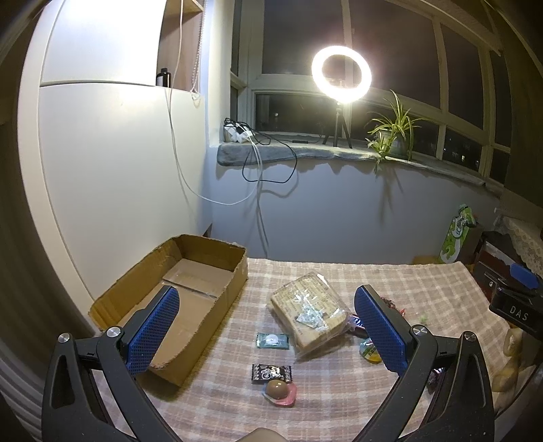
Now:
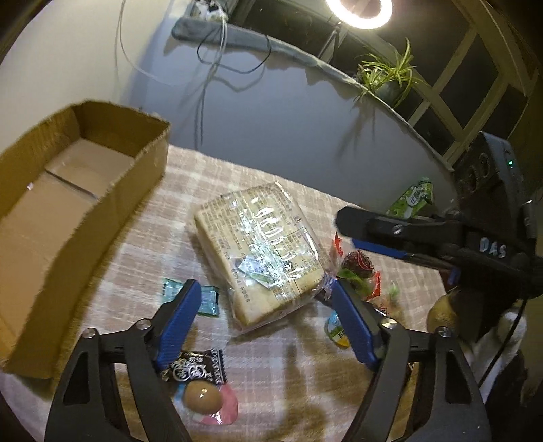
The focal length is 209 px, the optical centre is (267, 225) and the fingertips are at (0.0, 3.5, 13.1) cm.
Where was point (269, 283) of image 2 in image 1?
[313, 325]
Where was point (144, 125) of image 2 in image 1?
[229, 250]
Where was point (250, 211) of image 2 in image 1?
[300, 290]
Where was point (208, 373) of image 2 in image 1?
[281, 375]
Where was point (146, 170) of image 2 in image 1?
[239, 277]
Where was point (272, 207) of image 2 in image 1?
[311, 286]
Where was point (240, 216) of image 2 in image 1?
[295, 294]
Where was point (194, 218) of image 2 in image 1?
[270, 299]
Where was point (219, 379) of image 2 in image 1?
[288, 379]
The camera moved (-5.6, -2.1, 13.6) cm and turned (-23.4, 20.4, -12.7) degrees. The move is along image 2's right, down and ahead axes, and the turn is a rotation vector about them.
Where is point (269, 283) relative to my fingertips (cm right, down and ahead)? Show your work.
In image 1: (313, 325)
Lens distortion: too large to triangulate
Depth by eye ≈ 14.8 cm
Right of the camera = (x − centre x) × depth / focal length = (269 − 267) × 14.8 / 209 = 0.1 cm
Down from the camera = (y − centre y) × depth / focal length = (283 − 225) × 14.8 / 209 = 4.1 cm
Offset = (right, down, depth) − fingertips = (0.1, 4.1, 14.8) − (0.0, 3.5, 13.1) = (0.1, 0.6, 1.7) cm
Would the fingertips close on that exact spot? maybe
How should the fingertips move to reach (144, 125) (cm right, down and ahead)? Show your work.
In image 1: (229, 250)
Lens distortion: too large to triangulate
Depth by eye ≈ 17.8 cm
Right of the camera ≈ -13.2 cm
Down from the camera ≈ -10.7 cm
Offset = (right, down, depth) − fingertips = (-13.2, -10.7, 17.8) − (0.0, 3.5, 13.1) = (-13.2, -14.2, 4.7) cm
Would the fingertips close on that exact spot? no
